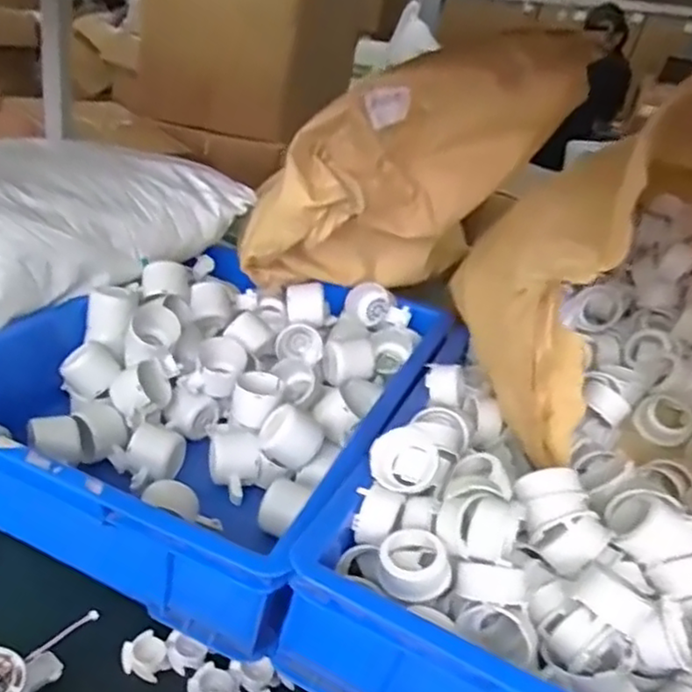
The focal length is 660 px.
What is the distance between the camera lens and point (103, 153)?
106.0 cm

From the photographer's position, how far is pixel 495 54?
0.810 m

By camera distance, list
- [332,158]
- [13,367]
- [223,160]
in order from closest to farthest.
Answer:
[13,367], [332,158], [223,160]

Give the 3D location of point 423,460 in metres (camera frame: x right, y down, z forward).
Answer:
(0.062, 0.103, 0.586)

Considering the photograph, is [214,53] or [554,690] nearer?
[554,690]

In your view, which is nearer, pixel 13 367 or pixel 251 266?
pixel 13 367

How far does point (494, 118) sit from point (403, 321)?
0.822 ft

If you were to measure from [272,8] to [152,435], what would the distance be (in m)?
1.419

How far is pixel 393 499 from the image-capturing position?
0.540m

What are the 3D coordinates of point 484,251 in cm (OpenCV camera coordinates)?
(15.8, -10.7, 89.0)

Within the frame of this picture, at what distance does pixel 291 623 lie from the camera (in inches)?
18.87

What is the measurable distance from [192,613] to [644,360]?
23.95 inches

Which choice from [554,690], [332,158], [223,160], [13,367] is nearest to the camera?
[554,690]

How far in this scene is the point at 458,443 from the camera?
0.620m

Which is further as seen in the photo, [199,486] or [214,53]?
[214,53]

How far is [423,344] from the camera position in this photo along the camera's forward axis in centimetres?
85.2

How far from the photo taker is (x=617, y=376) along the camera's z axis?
2.506 feet

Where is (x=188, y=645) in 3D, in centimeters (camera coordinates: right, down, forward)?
(-13.1, 24.8, 50.3)

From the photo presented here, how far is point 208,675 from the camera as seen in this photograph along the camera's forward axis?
19.02 inches

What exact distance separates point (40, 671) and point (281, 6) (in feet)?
5.582

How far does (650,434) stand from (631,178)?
0.840 ft

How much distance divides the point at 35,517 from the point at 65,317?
0.913 ft

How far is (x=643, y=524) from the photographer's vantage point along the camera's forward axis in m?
0.545
